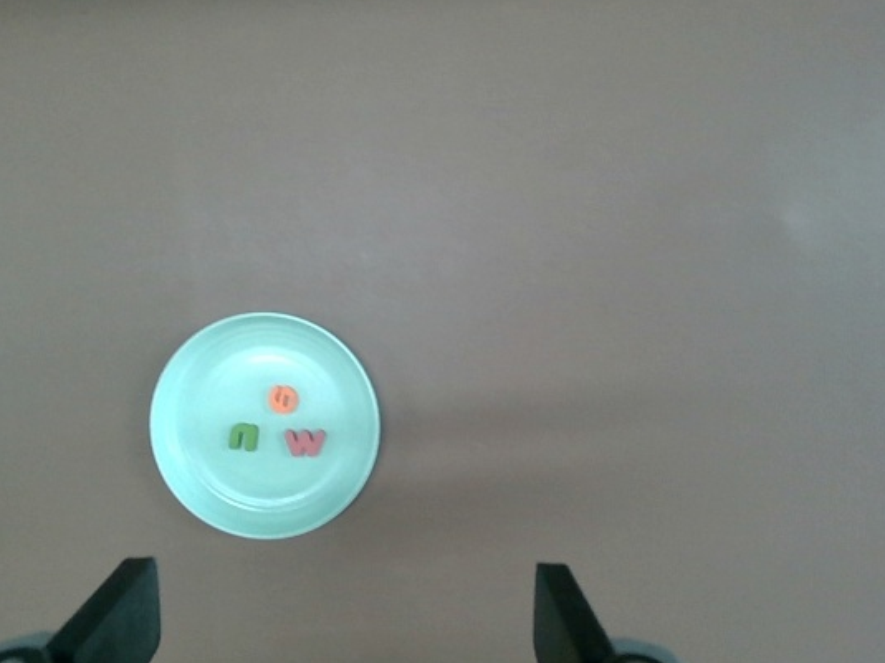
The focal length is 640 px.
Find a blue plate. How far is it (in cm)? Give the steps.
Position in the image: (263, 404)
Edge pixels: (151, 425), (379, 425)
Size in the image = 379 - 151 = 228 px
True size: about 19.8 cm
Distance = focal length * true size / size in the image = 640 * 19.8 / 228 = 55.6 cm
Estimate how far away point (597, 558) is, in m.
0.589
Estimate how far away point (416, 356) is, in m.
0.580
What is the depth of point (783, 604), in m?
0.592
